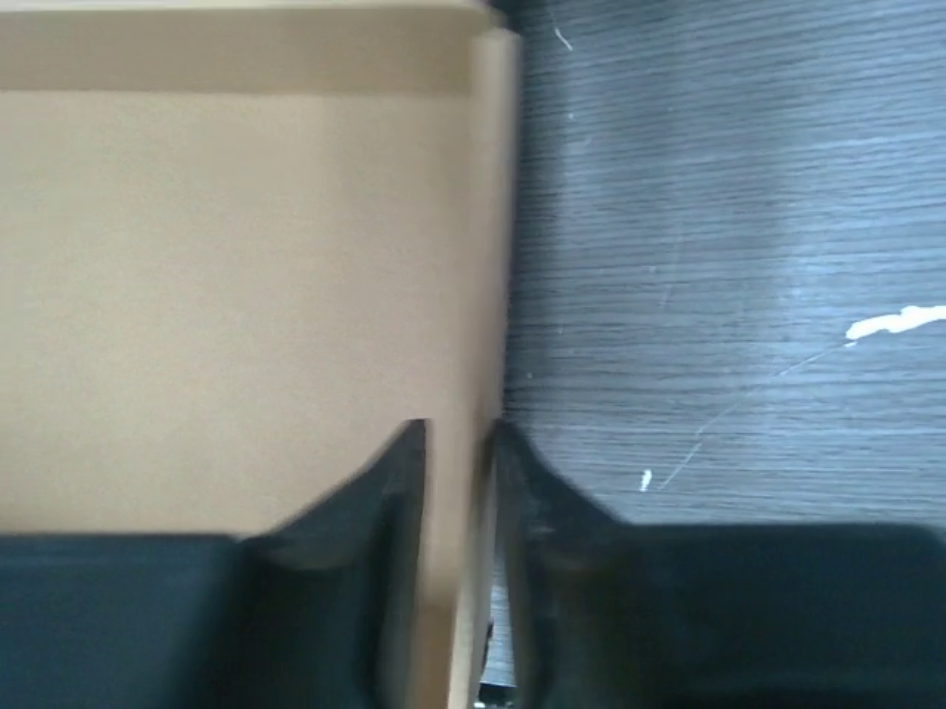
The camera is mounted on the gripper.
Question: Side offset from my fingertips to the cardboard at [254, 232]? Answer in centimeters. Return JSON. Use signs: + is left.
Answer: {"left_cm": 7.3}

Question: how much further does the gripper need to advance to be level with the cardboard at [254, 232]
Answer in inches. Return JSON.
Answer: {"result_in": 3.3}

